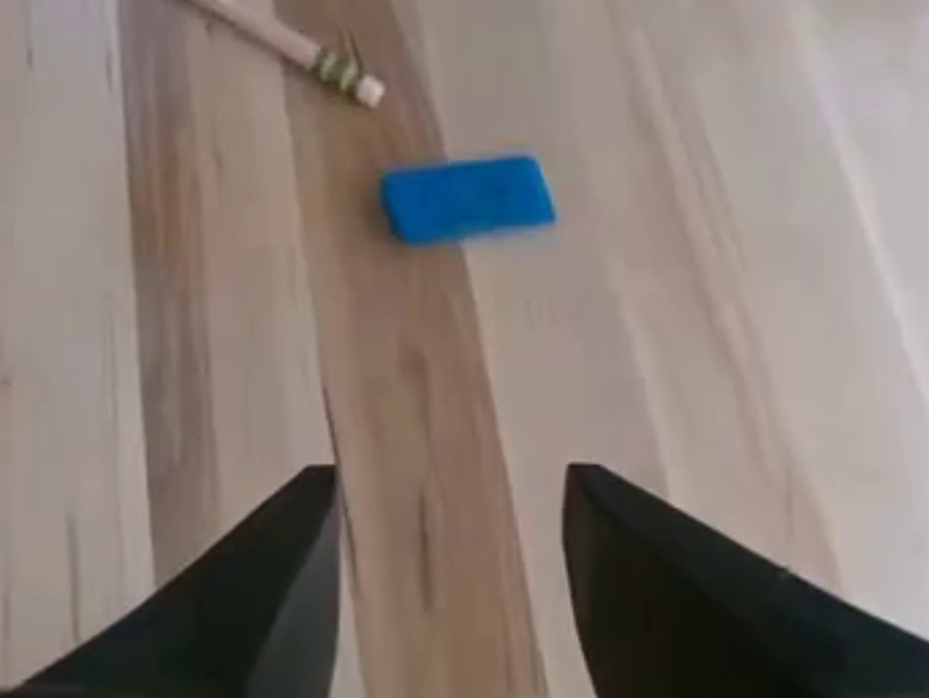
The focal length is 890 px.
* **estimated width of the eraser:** 0.022 m
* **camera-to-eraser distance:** 0.242 m
